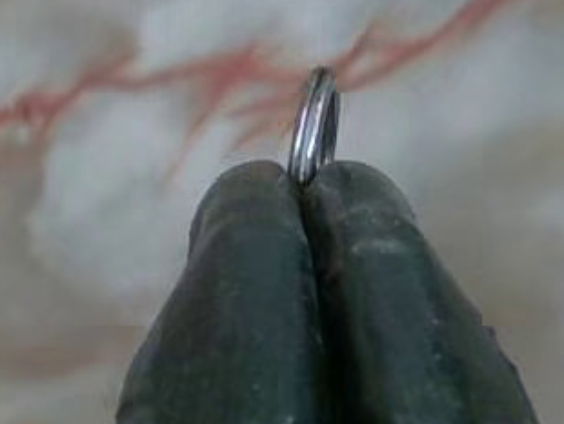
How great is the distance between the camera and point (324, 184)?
8.6 cm

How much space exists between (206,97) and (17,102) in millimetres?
43

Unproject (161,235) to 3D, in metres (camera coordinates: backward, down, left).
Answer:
(-0.182, 0.006, 0.031)

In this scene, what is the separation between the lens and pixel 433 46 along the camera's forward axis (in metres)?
0.163

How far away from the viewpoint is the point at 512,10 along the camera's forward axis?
16.1 cm

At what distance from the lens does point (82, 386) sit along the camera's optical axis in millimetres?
203

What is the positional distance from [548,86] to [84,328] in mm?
132

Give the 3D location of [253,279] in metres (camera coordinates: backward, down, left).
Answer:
(-0.065, 0.006, 0.003)

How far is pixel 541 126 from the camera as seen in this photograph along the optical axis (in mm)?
177

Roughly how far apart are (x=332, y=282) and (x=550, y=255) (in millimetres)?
143

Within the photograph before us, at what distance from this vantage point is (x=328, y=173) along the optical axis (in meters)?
0.089

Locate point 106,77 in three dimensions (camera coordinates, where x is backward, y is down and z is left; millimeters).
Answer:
(-160, -30, 40)

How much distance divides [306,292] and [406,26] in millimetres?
108

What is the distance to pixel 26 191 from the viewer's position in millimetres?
173

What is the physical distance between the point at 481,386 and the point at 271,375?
0.057ft

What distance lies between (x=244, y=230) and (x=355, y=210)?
0.013m

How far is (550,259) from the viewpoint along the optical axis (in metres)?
0.197

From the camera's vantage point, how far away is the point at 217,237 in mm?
72
